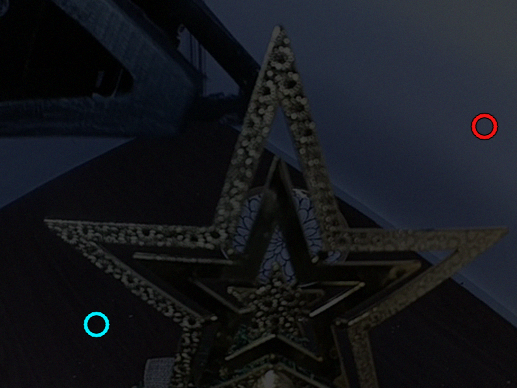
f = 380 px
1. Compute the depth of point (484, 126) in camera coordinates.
about 46.1 cm
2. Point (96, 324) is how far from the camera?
about 48.0 cm
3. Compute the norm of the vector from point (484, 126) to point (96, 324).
about 60.7 cm
